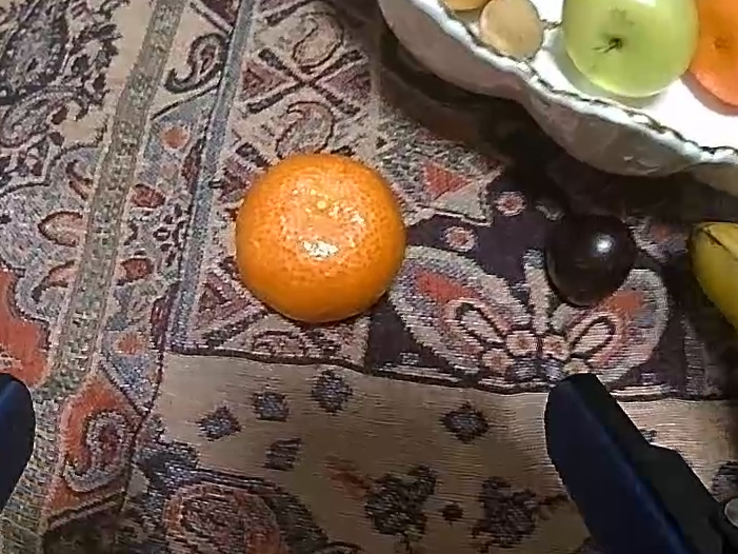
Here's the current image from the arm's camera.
Using column numbers that increase to the right, is the column of the orange at column 317, row 235 the smaller number compared with the green apple? Answer: yes
An arm moving in from the image's right side grabs the first object it reaches horizontally. Which is it, the orange at column 317, row 235 or the green apple? Answer: the green apple
After rotating the image 180 degrees, would the green apple be shown lower than the small dark round fruit at column 586, row 254? Answer: yes
